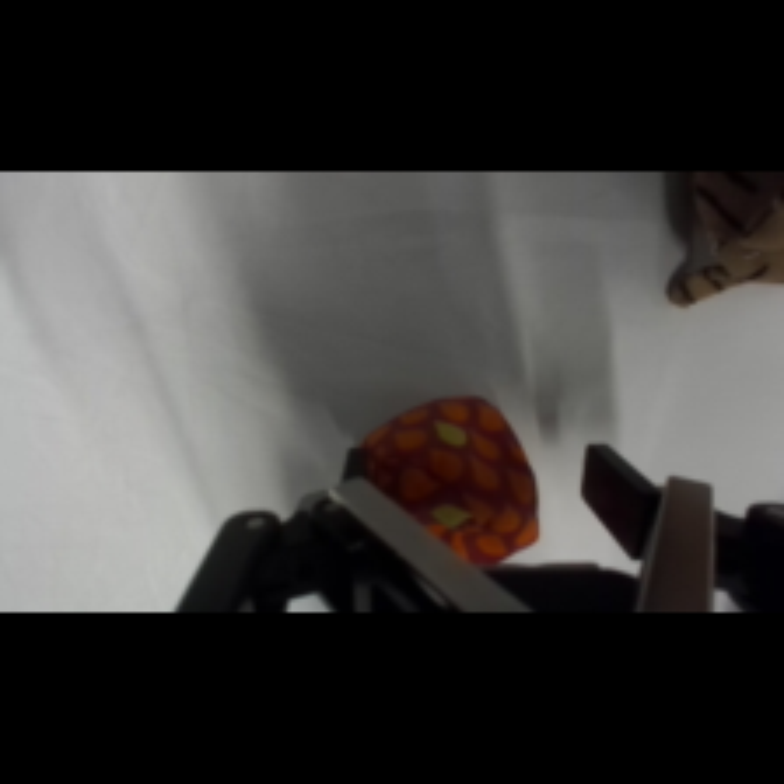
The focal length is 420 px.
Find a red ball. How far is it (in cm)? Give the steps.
Position in the image: (453, 477)
Endpoints: (404, 415), (530, 541)
Span in the image = √((530 - 404)² + (541 - 415)²) = 178 px
Actual span ≈ 5.9 cm
Distance = focal length · actual span / span in the image = 420 · 5.9 / 178 = 13.9 cm
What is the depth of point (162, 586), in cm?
19.5
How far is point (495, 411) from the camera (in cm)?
15.7
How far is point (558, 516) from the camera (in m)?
0.192
